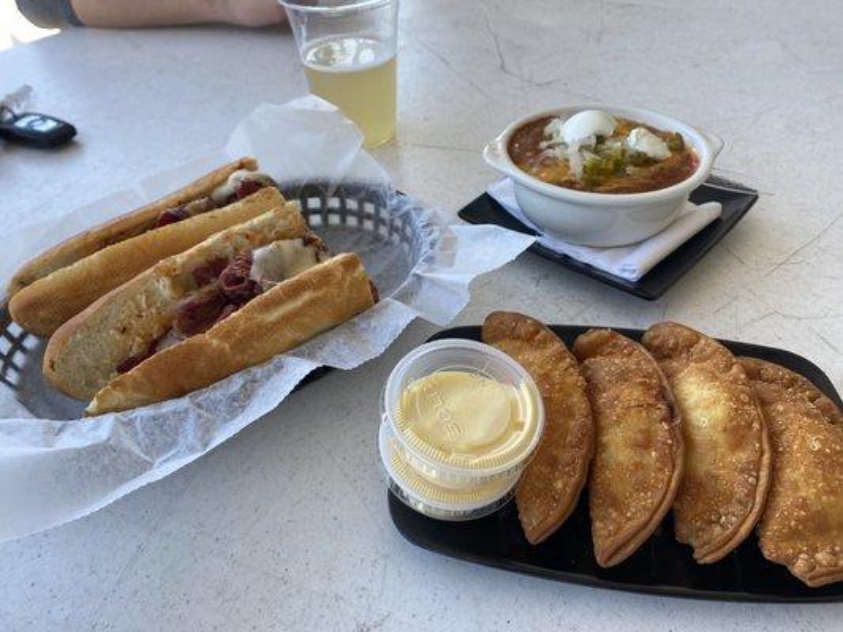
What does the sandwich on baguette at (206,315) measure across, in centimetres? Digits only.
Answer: 7.3
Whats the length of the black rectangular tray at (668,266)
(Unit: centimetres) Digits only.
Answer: 17.6
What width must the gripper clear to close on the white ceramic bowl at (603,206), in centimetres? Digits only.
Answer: 11.4
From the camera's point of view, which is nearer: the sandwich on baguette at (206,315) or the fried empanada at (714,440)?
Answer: fried empanada
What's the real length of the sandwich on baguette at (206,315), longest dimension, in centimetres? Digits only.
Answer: 18.6
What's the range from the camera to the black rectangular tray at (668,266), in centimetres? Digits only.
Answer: 59.0
